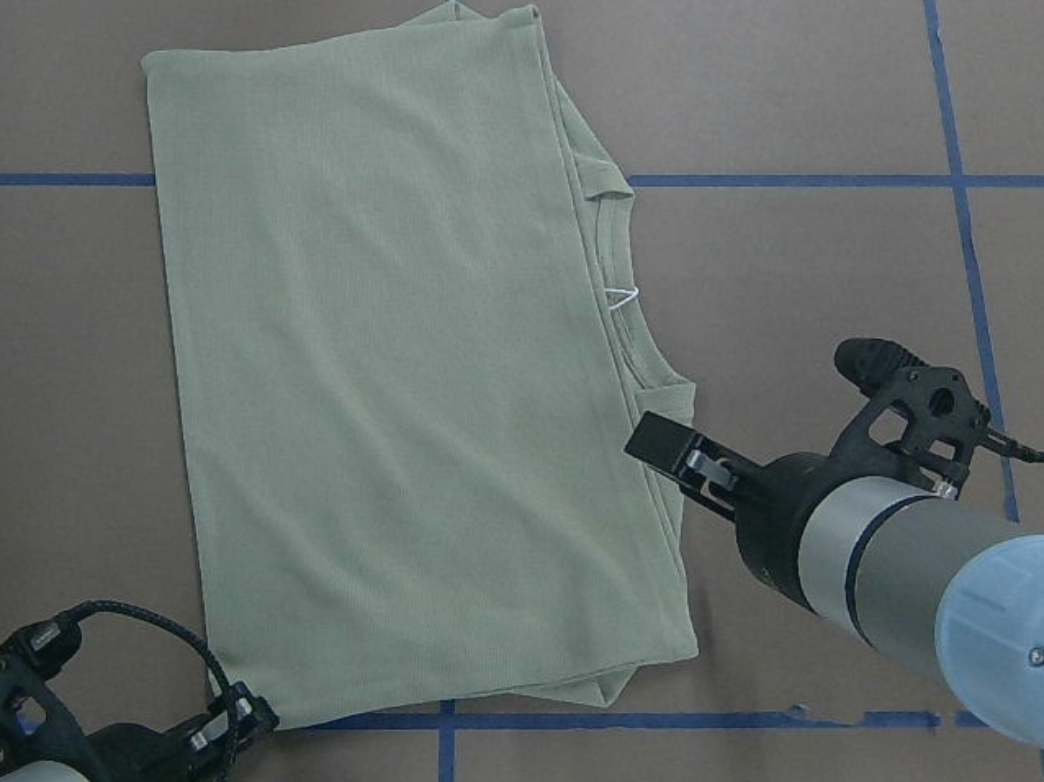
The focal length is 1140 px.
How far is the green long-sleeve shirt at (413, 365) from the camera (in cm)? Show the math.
Actual span ≈ 34.1 cm
Edges: (180, 390), (646, 340)
Span in pixels = sqrt((646 - 180)^2 + (390 - 340)^2) = 469 px
Depth = focal length * actual span / span in pixels = 1140 * 34.1 / 469 = 82.9 cm
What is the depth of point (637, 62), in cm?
93.7
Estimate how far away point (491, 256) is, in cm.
86.8
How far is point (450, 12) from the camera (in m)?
0.94
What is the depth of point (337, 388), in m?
0.82
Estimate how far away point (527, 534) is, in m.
0.79
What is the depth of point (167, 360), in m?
0.85
